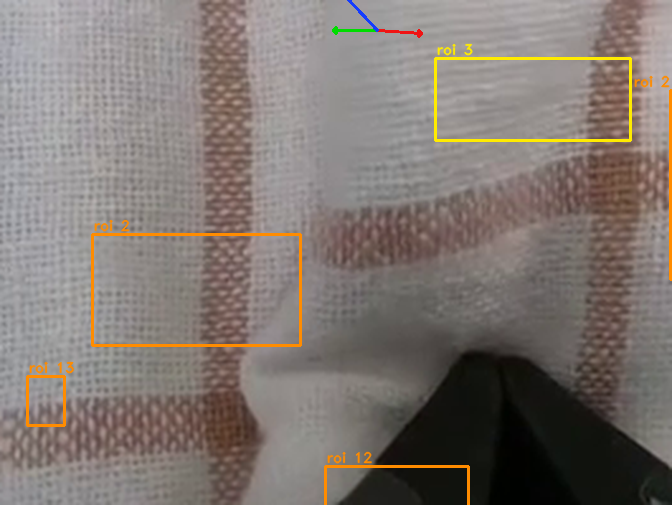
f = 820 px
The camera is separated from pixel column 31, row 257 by 4.3 in.
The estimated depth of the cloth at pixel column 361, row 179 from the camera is 3.8 in.
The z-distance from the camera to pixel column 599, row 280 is 3.8 in.
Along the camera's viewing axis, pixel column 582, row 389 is 3.9 in out.
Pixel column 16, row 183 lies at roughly 4.3 in from the camera.
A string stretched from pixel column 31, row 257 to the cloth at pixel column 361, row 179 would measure 1.7 in.
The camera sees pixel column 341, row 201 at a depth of 3.9 in.
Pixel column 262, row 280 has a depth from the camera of 4.4 in.
